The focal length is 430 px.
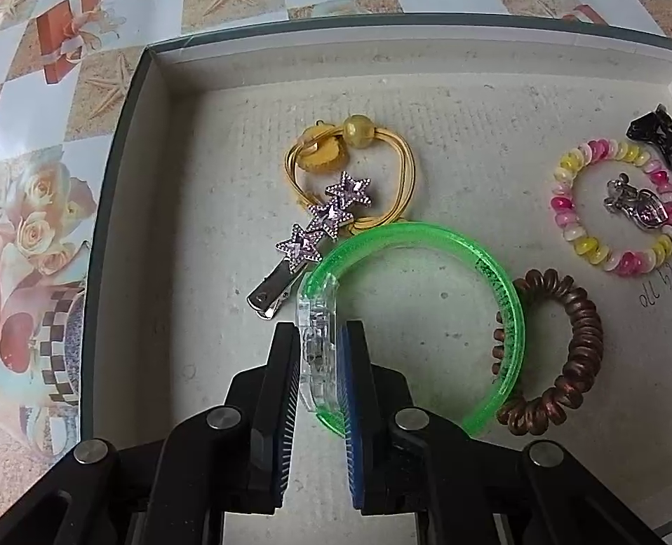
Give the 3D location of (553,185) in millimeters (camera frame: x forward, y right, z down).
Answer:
(162, 91, -34)

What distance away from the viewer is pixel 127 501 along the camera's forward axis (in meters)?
0.07

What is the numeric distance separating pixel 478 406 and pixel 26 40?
1.104ft

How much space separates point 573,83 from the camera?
0.18m

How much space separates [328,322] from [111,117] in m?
0.15

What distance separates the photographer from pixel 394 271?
156 mm

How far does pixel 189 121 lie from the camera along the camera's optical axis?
18.3 cm

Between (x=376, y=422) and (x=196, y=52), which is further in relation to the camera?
(x=196, y=52)

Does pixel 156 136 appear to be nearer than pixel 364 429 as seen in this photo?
No

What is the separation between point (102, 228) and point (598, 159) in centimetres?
20.3

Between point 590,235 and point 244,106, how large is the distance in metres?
0.16

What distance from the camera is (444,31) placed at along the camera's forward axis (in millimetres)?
162

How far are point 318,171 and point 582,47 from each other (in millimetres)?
145

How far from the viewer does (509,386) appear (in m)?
0.13

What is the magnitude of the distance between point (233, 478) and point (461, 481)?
41 millimetres

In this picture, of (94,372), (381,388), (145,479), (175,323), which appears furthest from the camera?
(175,323)

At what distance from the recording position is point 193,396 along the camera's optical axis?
0.15 m

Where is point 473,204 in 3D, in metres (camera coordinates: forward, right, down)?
(0.163, 0.055, -0.026)

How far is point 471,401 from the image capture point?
14.1 centimetres

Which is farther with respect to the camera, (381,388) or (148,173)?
(148,173)

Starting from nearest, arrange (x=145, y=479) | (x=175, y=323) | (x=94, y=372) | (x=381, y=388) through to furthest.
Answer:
(x=145, y=479) → (x=381, y=388) → (x=94, y=372) → (x=175, y=323)

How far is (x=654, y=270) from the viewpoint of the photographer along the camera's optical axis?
150mm

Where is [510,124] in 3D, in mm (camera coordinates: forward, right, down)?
(175, 79, -65)
